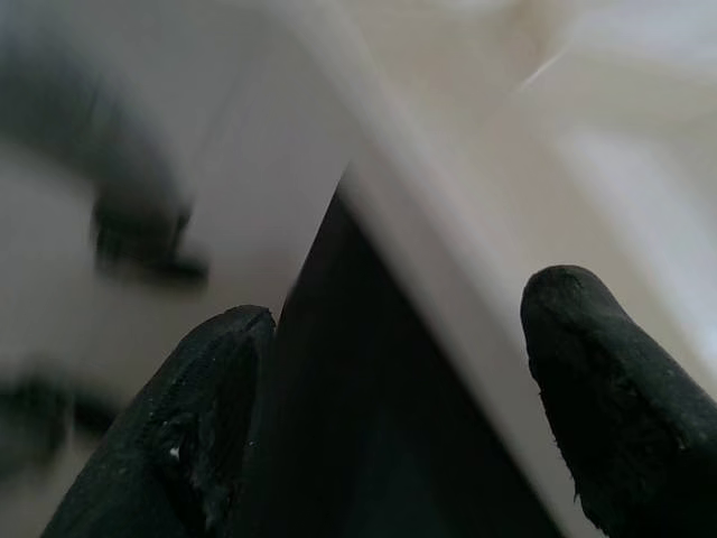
Question: Q: distance between the surface at x=613, y=427 and the surface at x=206, y=418?
[a] 197 mm [b] 60 mm [c] 109 mm
Answer: [b]

Question: Straight-line distance, the surface at x=96, y=463 to the surface at x=202, y=479 (millimeters)? A rough figure will do.
Answer: 14 mm

Question: Give me the range from the camera to the surface at x=202, y=479.
[a] 66 mm [b] 141 mm
Answer: [a]

Question: From the camera, how far is the surface at x=625, y=374?
[a] 103 mm [b] 63 mm
Answer: [b]

Question: Given 29 mm, is the surface at x=633, y=337 nearer the camera than that?
[a] Yes [b] No
Answer: [b]

Question: How far away from the viewer does the surface at x=206, y=418 sit?
[a] 15 mm [b] 31 mm [c] 65 mm
Answer: [c]

